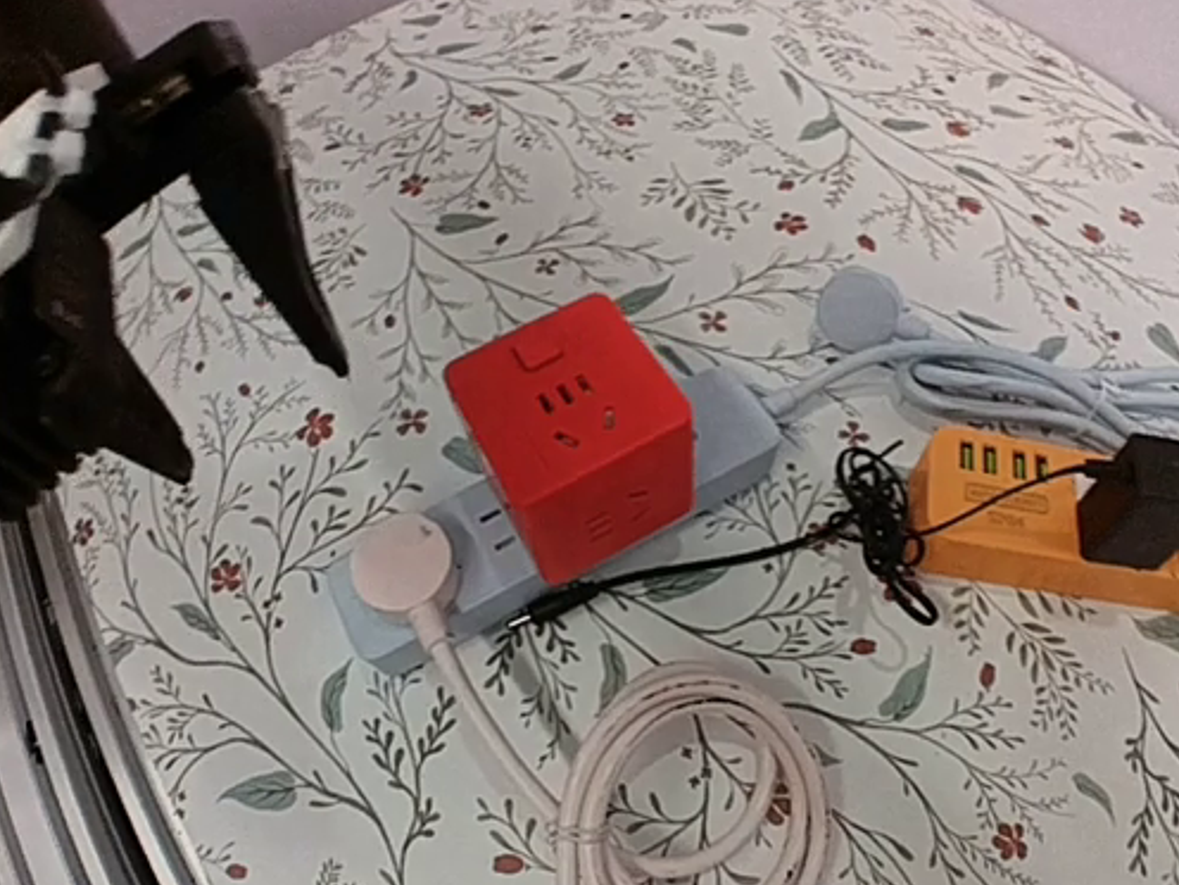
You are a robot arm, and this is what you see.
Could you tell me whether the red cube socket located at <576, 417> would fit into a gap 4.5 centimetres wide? no
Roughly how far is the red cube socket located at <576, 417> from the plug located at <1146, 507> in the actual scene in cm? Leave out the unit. 18.4
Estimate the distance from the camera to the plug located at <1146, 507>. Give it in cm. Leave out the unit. 23.0
